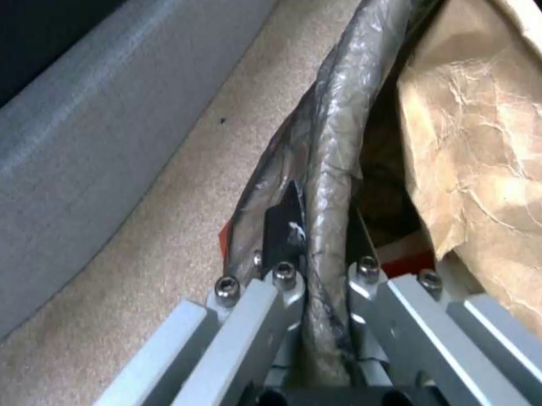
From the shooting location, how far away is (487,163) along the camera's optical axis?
0.132 metres

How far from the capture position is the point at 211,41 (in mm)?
393

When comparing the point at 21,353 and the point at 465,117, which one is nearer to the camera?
the point at 465,117

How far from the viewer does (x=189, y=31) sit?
34.0 centimetres

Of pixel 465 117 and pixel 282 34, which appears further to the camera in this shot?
pixel 282 34

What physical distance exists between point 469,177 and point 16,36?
0.324 m

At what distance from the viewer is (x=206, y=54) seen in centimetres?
39.8

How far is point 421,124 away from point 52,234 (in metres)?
0.335

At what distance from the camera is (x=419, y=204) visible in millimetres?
139

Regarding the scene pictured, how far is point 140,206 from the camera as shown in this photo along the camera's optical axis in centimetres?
39.7

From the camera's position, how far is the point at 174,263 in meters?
0.370

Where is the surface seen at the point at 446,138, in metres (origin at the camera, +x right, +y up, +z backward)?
(0.088, 0.024, -0.139)

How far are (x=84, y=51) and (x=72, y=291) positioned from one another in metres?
0.228

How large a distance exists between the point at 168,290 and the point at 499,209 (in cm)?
34.2

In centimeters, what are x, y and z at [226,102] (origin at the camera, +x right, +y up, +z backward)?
(-7.6, 12.8, -47.1)

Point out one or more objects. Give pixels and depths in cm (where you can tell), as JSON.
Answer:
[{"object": "brown paper bag", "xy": [483, 156], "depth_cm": 13.2}, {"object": "red scrap", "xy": [405, 261]}]

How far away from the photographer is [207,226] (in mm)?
387
